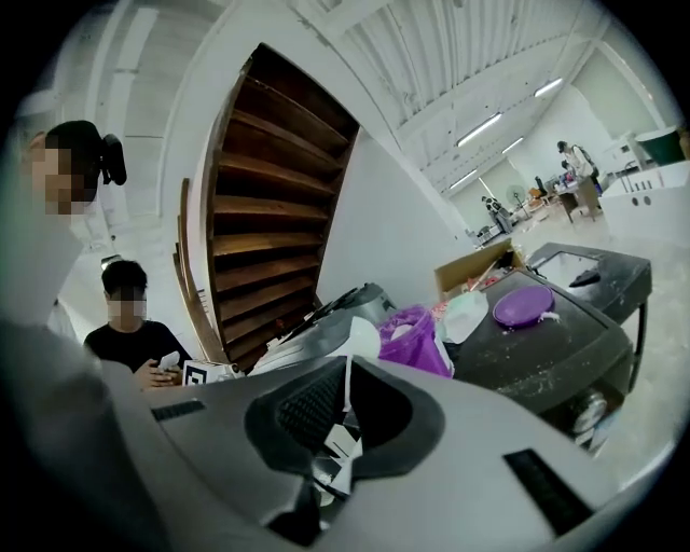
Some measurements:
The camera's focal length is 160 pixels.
> For my depth test, please say which of the surface at (305, 252) and the surface at (277, 265) is the farther object.
the surface at (305, 252)
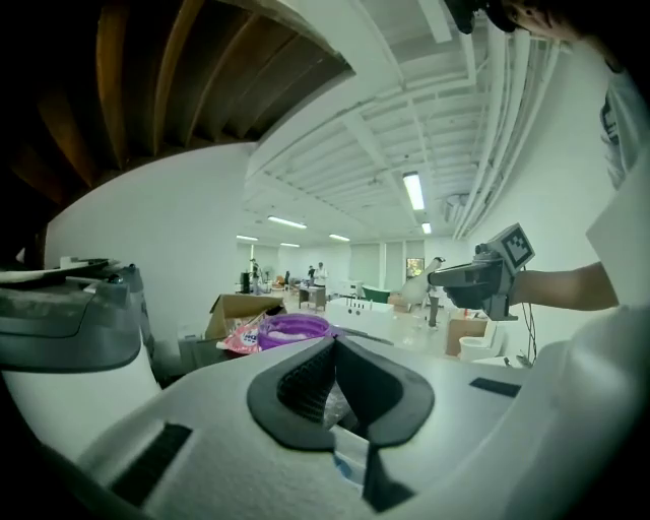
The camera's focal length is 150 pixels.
> For my depth test, please say which of the surface at (373, 331) and the surface at (313, 335) is the farther object.
the surface at (373, 331)
